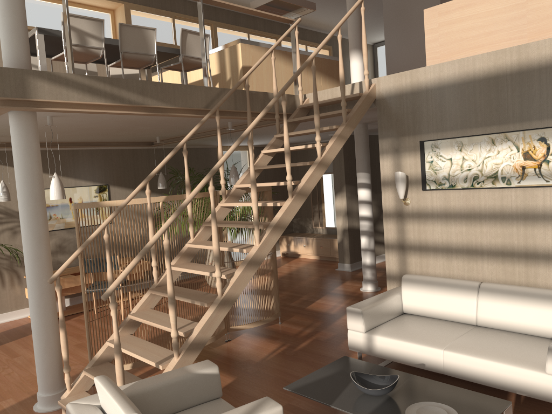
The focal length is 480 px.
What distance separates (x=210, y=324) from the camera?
352 cm

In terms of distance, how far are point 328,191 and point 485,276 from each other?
5639 mm

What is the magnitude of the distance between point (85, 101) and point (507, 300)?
12.4 feet

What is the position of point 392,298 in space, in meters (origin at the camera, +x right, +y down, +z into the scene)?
(1.07, 0.84, 4.39)

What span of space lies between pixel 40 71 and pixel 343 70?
2.67 m

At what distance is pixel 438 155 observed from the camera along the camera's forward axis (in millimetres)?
4584

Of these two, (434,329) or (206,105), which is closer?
(434,329)

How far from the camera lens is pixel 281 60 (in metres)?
6.99

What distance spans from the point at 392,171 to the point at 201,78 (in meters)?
3.53

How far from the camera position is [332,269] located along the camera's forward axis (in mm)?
8609

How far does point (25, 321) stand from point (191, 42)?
14.4ft

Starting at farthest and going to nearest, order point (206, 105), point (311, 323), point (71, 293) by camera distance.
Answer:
point (71, 293) → point (311, 323) → point (206, 105)

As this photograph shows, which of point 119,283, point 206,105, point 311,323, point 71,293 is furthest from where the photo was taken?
point 71,293

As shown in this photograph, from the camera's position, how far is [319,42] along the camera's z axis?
37.4 feet

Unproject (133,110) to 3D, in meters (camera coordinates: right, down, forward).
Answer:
(-1.28, -0.87, 4.30)

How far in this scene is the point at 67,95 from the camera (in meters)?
3.85

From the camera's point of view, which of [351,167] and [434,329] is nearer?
[434,329]

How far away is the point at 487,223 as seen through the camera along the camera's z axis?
433cm

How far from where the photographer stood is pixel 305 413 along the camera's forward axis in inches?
139

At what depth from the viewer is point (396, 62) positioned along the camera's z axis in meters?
8.84

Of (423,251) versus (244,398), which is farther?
(423,251)

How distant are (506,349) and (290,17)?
20.6 ft

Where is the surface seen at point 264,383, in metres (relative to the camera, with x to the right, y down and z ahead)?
(-0.09, 1.51, 4.09)
